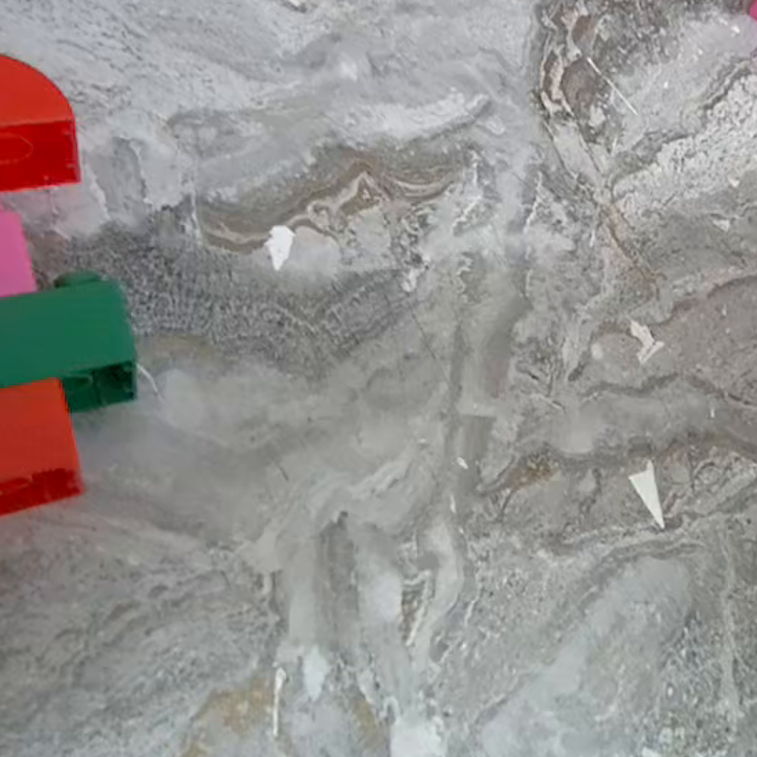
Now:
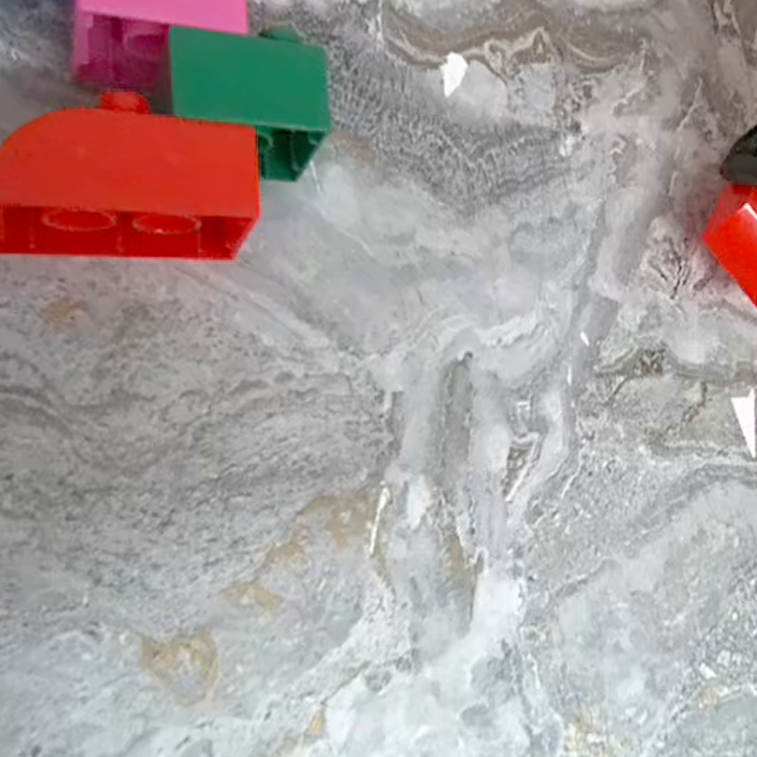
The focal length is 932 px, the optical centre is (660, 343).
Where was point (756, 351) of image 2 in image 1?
[646, 422]
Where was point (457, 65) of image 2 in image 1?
[283, 236]
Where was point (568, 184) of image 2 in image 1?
[418, 317]
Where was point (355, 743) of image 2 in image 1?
out of view
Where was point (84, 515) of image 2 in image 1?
out of view
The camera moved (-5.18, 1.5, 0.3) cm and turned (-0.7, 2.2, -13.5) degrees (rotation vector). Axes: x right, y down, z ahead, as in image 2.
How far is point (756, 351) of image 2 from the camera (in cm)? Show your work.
Match in image 1: (646, 422)
Lens distortion: small
With the camera's turn undone = (646, 422) rotated by (0.7, -2.2, 13.5) degrees = (594, 401)
Disparity in x = 594 - 756 = -162 px
Pixels from centre = 594 - 660 = -66 px
Depth = (focal length * move right - pixels from centre * move ahead) / disparity = (932 * (-5.18) - (-66) * 0.3) / (-162) = (-4827.76 - (-19.8)) / (-162) = -4807.96 / (-162) = 29.7 cm
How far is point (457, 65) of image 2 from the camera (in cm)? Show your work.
Match in image 1: (283, 236)
Lens distortion: small, but non-square pixels can throw off triangulation
Depth ≈ 26.0 cm
